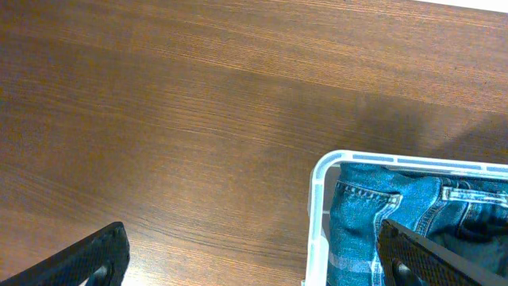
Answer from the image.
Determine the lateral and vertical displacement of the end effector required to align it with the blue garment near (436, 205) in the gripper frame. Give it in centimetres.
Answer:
18.8 centimetres to the right, then 10.0 centimetres down
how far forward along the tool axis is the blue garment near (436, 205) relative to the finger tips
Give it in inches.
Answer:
~5.4 inches
